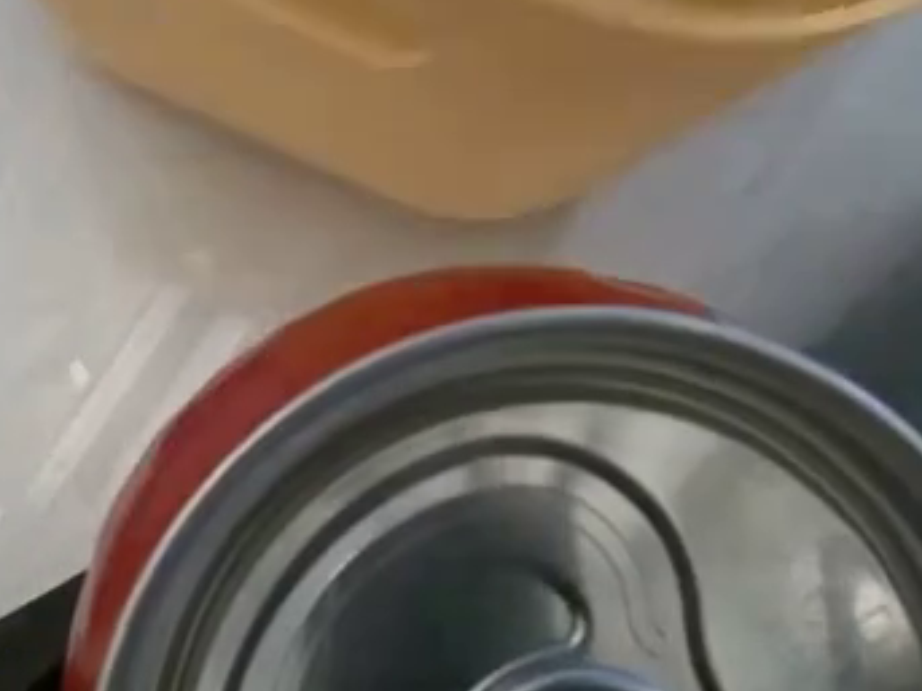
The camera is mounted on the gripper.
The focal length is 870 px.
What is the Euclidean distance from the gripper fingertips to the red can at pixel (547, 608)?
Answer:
The fingertips are 48 millimeters from the red can at pixel (547, 608).
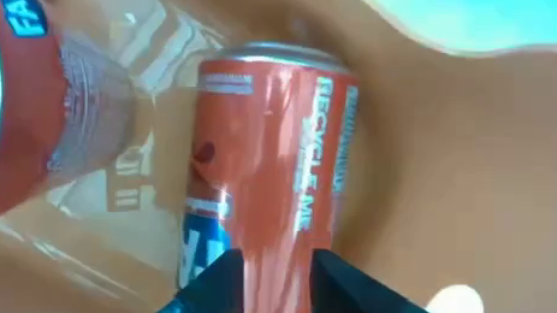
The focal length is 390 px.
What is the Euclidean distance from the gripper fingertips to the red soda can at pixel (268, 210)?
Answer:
The fingertips are 27 millimeters from the red soda can at pixel (268, 210).
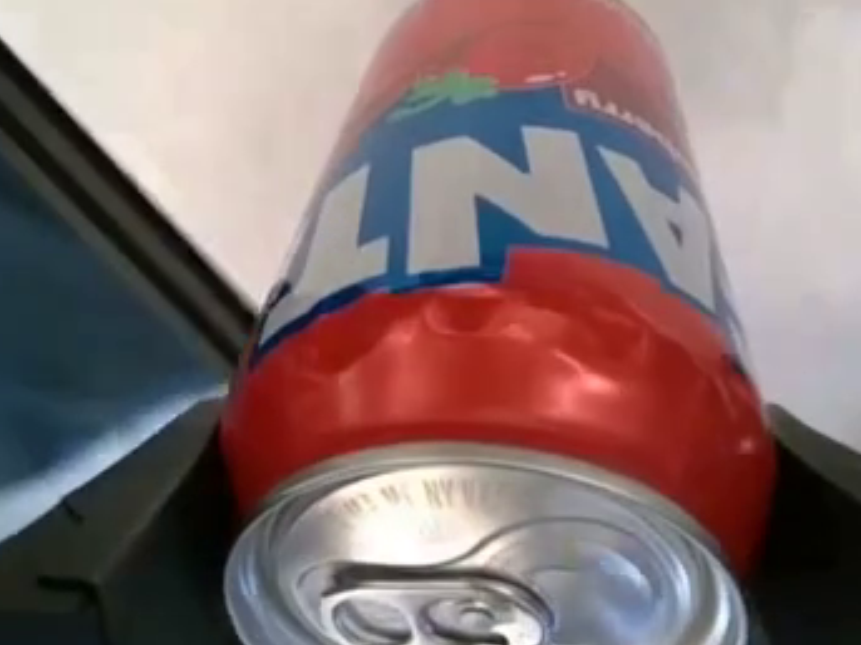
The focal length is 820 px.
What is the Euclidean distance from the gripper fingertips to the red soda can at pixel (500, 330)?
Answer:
The fingertips are 35 millimeters from the red soda can at pixel (500, 330).
